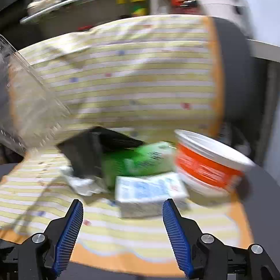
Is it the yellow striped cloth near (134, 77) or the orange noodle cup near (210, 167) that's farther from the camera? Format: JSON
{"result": "yellow striped cloth"}
